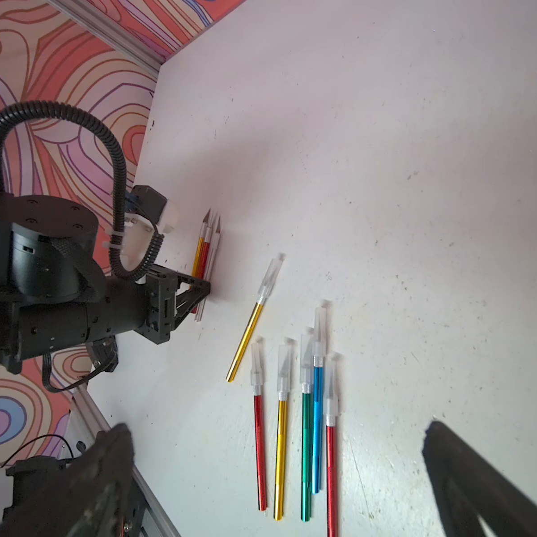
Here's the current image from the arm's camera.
Along the camera's viewing axis, the translucent protective cap at <269, 278> is 337 millimetres out.
Straight-line range from the fingertips to the whitish protective cap at <332, 392>: 172 millimetres.
In this image, the translucent protective cap at <269, 278> sits on the gripper's left.
